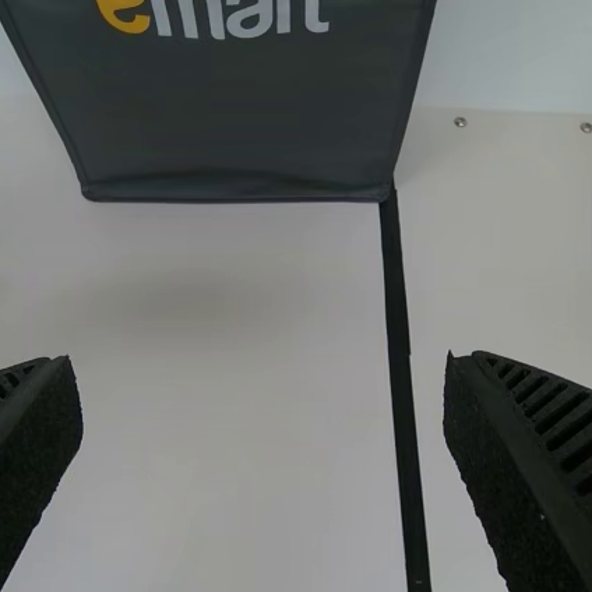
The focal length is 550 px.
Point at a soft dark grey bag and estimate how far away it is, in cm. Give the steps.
Position in the image: (232, 126)
Opposite edges: (42, 101), (412, 101)
Apparent size = 412 − 42 = 370 px
Actual size ≈ 29.1 cm
Distance from the camera = focal length × actual size / apparent size = 550 × 29.1 / 370 = 43.3 cm
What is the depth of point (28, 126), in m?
0.563
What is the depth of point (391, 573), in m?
0.398
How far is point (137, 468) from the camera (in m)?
0.421
